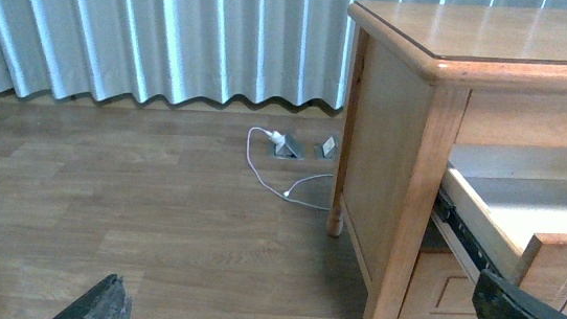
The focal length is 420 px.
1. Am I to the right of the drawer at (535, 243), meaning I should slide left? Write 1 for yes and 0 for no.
0
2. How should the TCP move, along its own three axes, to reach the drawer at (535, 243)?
right 8.3 inches, down 4.6 inches and forward 7.4 inches
